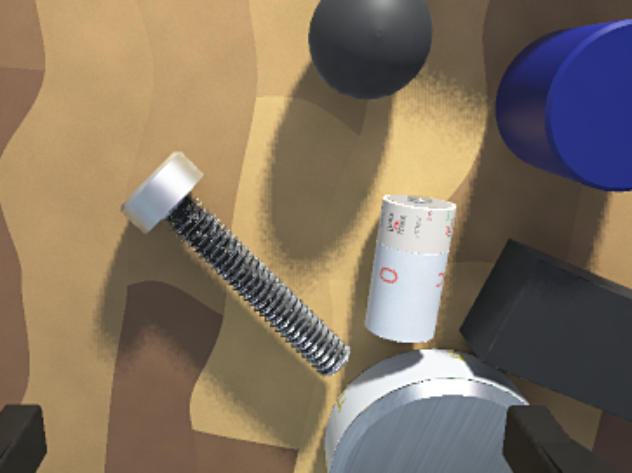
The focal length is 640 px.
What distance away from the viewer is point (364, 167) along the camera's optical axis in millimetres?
246

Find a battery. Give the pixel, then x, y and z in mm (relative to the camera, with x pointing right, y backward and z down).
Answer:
(410,266), at (32, -229, 11)

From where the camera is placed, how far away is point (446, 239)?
23.2cm

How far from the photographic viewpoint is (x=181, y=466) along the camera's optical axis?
27.3cm

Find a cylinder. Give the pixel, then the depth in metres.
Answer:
(610, 103), 0.198 metres

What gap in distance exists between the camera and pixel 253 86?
9.28 inches

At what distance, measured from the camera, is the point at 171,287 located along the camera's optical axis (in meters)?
0.25

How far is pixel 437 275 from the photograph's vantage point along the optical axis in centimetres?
23.4

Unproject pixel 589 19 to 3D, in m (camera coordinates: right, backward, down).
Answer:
(0.094, -0.238, -0.075)

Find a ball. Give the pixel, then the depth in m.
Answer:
[369,35], 0.196 m

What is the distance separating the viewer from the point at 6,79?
22.9 centimetres

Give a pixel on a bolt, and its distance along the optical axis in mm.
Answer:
[234,261], 231 mm

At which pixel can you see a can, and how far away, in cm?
(432, 446), 23.7 cm

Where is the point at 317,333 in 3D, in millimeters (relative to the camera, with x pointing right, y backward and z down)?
(0, -238, 36)

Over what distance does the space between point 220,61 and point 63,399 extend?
15.4 centimetres

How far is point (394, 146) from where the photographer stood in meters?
0.24
